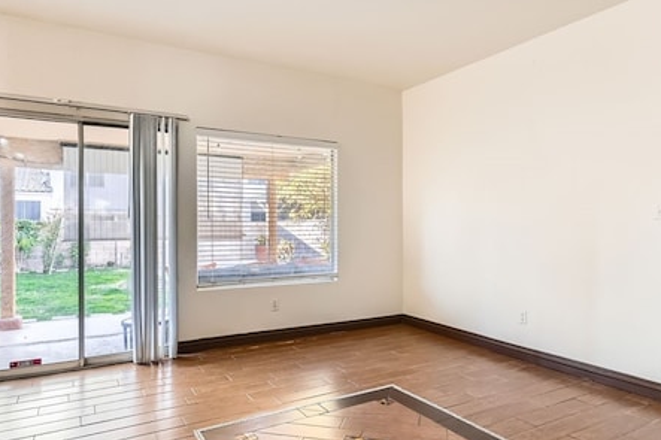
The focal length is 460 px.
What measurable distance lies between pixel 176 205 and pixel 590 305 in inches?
146

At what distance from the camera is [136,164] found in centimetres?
419

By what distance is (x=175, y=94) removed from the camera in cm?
443

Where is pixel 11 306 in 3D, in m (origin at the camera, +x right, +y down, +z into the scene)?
(-2.65, 0.72, 3.87)

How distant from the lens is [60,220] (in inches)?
159

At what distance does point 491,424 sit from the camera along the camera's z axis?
2.81 m

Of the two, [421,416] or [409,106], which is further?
[409,106]

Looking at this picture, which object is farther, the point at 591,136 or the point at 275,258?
the point at 275,258

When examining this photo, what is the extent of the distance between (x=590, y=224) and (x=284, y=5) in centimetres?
298

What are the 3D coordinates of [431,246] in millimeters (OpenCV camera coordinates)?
(1180, 315, 5305)

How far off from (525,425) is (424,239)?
2.84m

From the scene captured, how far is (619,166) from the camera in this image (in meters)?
3.48

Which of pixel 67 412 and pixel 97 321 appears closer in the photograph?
pixel 67 412

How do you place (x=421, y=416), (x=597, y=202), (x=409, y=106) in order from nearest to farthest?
(x=421, y=416), (x=597, y=202), (x=409, y=106)

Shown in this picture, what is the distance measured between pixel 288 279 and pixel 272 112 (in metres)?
1.81

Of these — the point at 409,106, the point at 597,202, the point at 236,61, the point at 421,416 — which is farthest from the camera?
the point at 409,106

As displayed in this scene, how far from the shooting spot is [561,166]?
3.93m

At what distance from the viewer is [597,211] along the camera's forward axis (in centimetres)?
364

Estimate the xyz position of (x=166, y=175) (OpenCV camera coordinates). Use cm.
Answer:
(-152, -41, 433)

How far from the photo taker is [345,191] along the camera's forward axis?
539 centimetres

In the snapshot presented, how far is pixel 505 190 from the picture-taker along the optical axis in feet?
14.6

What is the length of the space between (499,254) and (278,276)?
7.59ft

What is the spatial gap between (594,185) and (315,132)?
2847 mm
